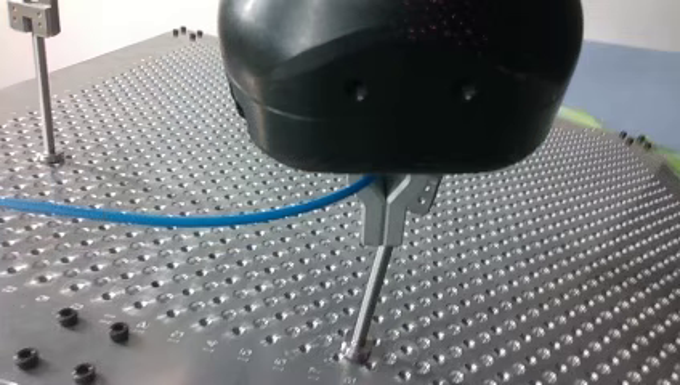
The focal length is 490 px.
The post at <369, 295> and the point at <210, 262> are 12.5 centimetres apart.
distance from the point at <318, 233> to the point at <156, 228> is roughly 12.1 centimetres
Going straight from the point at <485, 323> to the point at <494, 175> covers 26.2 centimetres.
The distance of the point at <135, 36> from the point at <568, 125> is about 116.1 centimetres.
